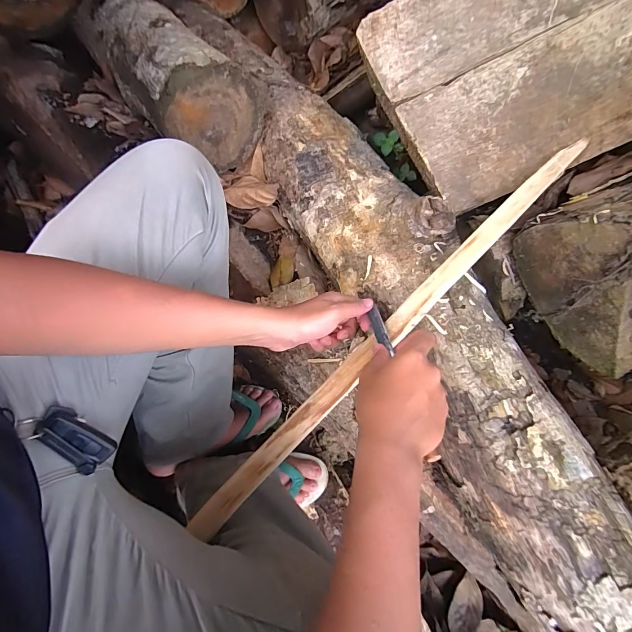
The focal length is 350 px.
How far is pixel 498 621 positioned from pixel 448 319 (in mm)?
717

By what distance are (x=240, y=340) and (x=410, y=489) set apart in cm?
22.8

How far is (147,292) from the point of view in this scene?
33.9cm

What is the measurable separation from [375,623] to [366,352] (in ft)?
0.889

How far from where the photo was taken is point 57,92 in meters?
0.756

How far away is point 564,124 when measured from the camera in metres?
0.477

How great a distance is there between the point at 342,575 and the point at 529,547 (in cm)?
27.8

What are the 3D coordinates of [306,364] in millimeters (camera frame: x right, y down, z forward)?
(-17, 85, 605)

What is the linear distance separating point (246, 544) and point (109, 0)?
1062 mm

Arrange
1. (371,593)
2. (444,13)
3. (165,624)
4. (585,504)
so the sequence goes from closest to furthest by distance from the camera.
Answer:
(371,593) < (165,624) < (585,504) < (444,13)

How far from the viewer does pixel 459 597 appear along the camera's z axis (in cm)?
70.5

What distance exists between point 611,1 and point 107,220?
672 millimetres

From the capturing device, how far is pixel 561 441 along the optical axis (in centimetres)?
41.1

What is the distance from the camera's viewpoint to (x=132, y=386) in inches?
17.97

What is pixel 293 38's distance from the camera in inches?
39.79

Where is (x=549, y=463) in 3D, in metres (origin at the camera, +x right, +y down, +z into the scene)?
(0.268, 0.169, 0.397)

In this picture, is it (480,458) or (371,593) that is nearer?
(371,593)

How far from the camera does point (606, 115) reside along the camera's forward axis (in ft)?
1.548

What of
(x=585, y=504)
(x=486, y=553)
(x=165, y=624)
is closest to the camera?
(x=165, y=624)

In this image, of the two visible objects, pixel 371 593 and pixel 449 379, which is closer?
pixel 371 593

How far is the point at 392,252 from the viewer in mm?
509

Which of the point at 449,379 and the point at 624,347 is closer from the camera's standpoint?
the point at 449,379

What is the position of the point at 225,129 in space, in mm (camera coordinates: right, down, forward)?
(-163, -334, 625)
